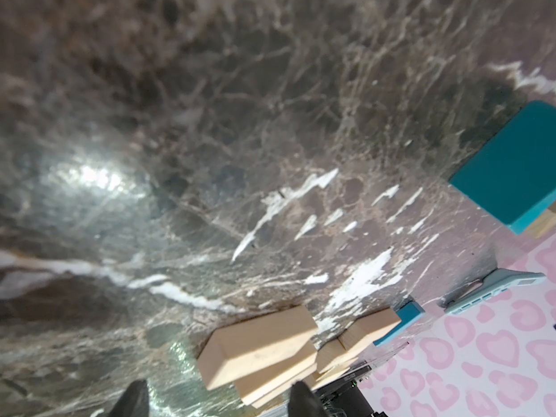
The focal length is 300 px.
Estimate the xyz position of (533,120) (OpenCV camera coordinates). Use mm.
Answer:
(100, -32, 146)

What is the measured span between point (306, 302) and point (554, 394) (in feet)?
2.642

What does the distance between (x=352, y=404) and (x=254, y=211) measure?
0.621 meters

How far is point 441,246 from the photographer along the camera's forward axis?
0.813ft

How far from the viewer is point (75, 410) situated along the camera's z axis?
10.8 cm

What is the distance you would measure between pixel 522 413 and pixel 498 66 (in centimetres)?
87.4

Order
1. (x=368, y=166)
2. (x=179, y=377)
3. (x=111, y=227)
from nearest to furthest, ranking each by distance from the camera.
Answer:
(x=111, y=227), (x=368, y=166), (x=179, y=377)

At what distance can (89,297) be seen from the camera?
0.236ft

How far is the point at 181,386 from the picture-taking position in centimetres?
15.8

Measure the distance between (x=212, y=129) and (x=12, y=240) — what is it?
0.045 metres

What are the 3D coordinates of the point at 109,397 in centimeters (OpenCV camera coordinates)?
(-7.4, 7.9, 11.7)

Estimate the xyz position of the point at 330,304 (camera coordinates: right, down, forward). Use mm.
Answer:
(32, 59, 201)

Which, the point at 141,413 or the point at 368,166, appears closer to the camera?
the point at 141,413

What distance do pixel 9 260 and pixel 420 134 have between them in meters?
0.124

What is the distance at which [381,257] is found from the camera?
0.627 ft

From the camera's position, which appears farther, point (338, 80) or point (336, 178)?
point (336, 178)

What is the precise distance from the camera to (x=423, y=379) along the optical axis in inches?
32.82

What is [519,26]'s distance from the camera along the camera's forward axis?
0.345 ft

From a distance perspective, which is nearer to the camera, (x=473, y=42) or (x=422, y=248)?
(x=473, y=42)

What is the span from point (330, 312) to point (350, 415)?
470mm

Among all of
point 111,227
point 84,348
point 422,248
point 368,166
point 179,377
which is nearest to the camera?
point 111,227

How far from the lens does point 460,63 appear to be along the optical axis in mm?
100

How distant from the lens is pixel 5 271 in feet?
0.173
